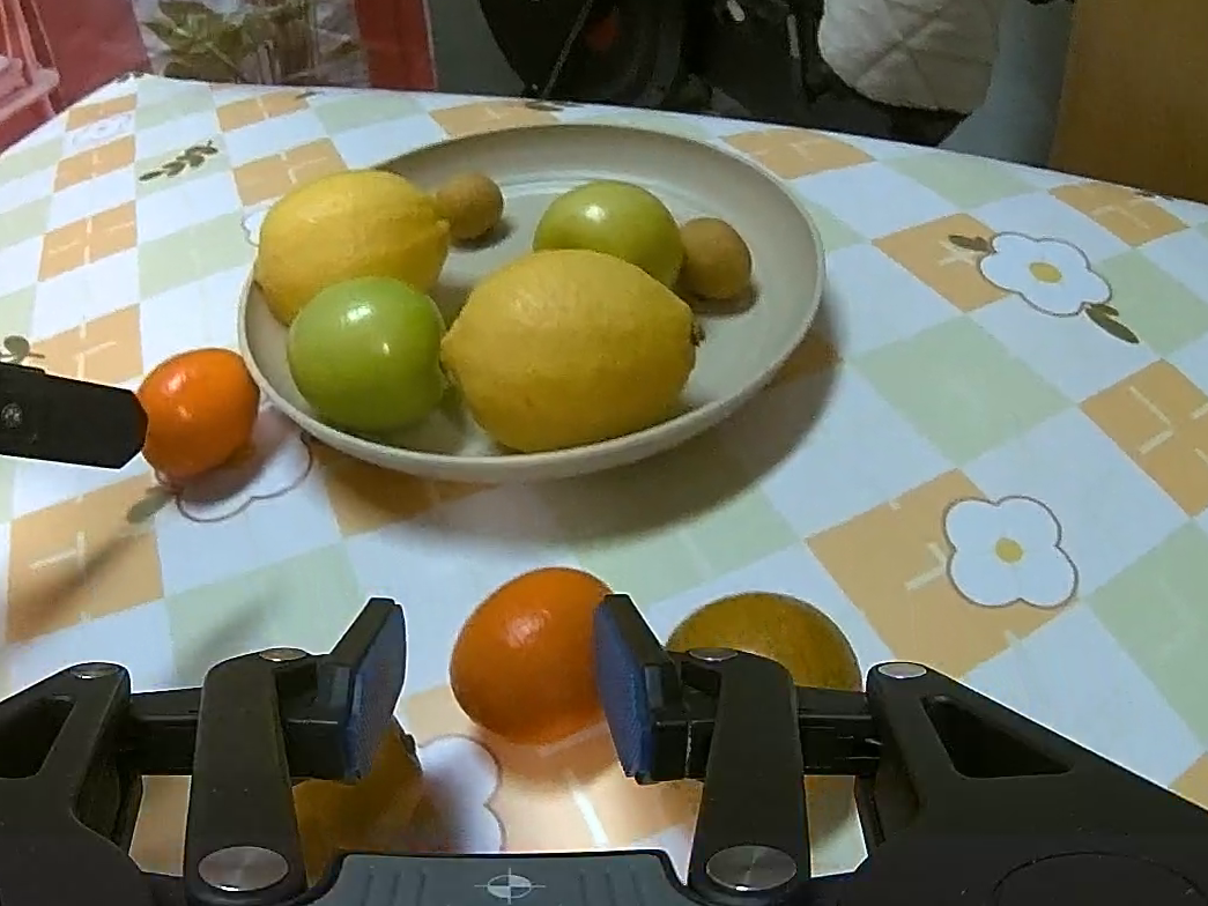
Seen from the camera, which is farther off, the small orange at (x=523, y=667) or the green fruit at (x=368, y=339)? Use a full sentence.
Of the two, the small orange at (x=523, y=667) and the green fruit at (x=368, y=339), the farther is the green fruit.
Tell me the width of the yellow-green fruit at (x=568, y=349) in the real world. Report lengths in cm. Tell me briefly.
Edge to edge, the yellow-green fruit at (x=568, y=349) spans 6.5 cm.
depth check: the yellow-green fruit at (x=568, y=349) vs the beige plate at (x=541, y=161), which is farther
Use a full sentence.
Checking the yellow-green fruit at (x=568, y=349) against the beige plate at (x=541, y=161), the farther from the camera turns out to be the beige plate.
